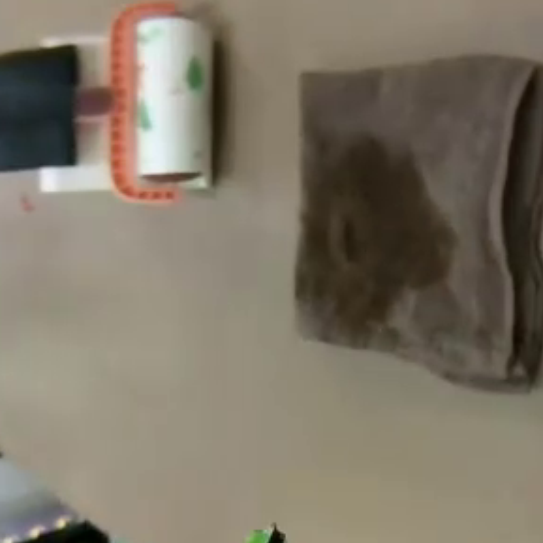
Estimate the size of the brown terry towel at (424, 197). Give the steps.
Physical size ~ 15.1 cm
Opposite edges: (404, 358), (441, 61)
Apparent size = sqrt((441 - 404)**2 + (358 - 61)**2) = 299 px
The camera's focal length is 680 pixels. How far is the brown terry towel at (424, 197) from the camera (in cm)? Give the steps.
Depth = focal length * physical size / apparent size = 680 * 15.1 / 299 = 34.3 cm
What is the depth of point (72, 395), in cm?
63.4
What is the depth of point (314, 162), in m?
0.380
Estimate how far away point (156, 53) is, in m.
0.395
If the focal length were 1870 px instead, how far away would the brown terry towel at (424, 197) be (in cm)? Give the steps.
Depth = focal length * physical size / apparent size = 1870 * 15.1 / 299 = 94.4 cm
